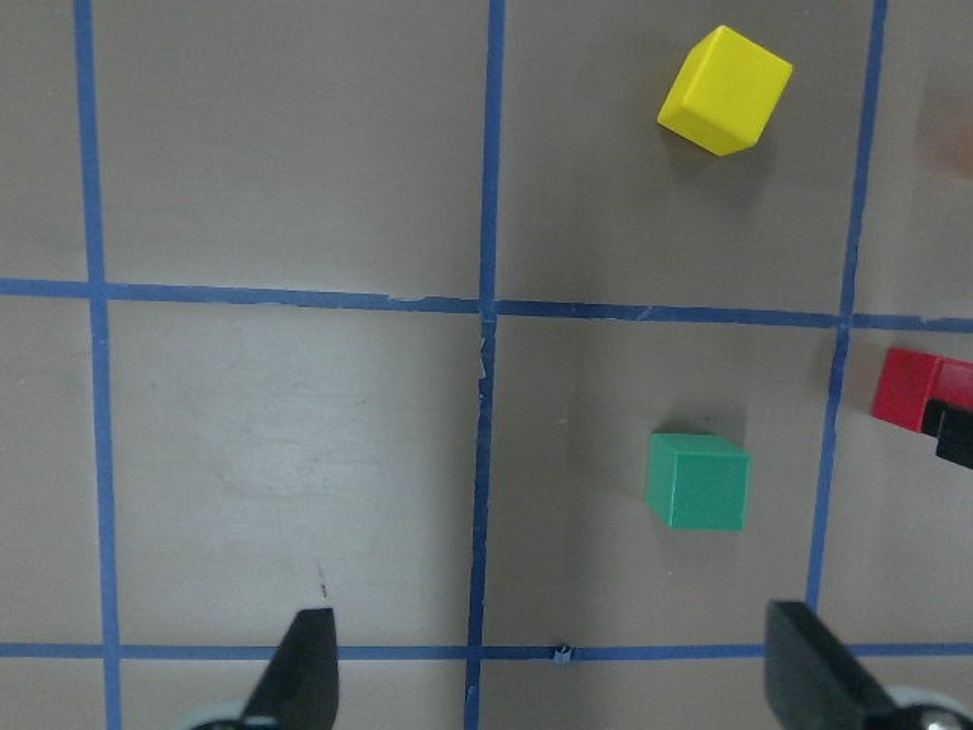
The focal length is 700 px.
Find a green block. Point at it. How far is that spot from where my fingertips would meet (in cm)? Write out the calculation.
Where the fingertips would meet: at (545, 620), depth ≈ 16.0 cm
Green block: at (697, 487), depth ≈ 43.0 cm
Forward = object depth - fingertip depth = 43.0 - 16.0 = 27.0 cm
Right of the fingertips ≈ 11.4 cm
Down from the fingertips ≈ 1.5 cm
Distance = sqrt(forward^2 + right^2 + down^2) = sqrt(27.0^2 + 11.4^2 + 1.5^2) = 29.3 cm
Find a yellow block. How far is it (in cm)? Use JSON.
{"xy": [724, 95], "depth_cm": 39.7}
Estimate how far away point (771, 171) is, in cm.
45.6
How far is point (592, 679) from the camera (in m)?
0.50
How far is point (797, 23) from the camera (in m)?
0.44
